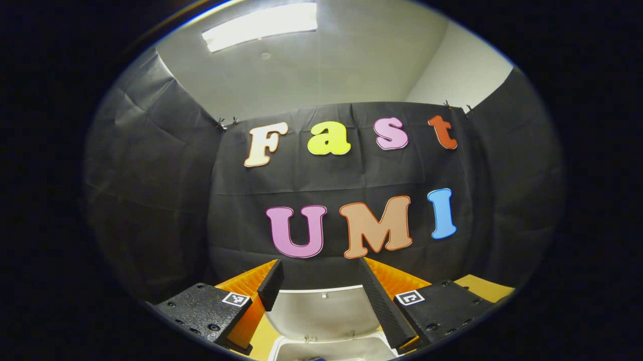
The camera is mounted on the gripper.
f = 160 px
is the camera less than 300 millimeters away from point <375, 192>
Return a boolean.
false
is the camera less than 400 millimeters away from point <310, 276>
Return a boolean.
false
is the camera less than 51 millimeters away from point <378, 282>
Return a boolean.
false
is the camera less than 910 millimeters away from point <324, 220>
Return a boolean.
true
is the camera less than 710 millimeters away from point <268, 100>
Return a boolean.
false
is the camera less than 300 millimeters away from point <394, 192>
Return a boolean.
false
